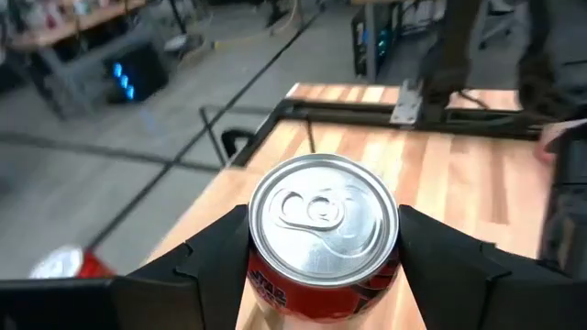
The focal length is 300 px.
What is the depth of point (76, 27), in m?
2.490
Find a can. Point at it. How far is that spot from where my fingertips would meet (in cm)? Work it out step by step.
Where the fingertips would meet: at (323, 220), depth ≈ 11.0 cm
Can: at (325, 224), depth ≈ 10.1 cm
Forward = object depth − fingertip depth = 10.1 − 11.0 = -0.9 cm
Right of the fingertips ≈ 0.0 cm
Down from the fingertips ≈ 0.0 cm
Distance = √(forward² + right² + down²) = √((-0.9)² + 0.0² + 0.0²) = 0.9 cm
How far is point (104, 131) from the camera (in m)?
2.749
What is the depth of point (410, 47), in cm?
274.0
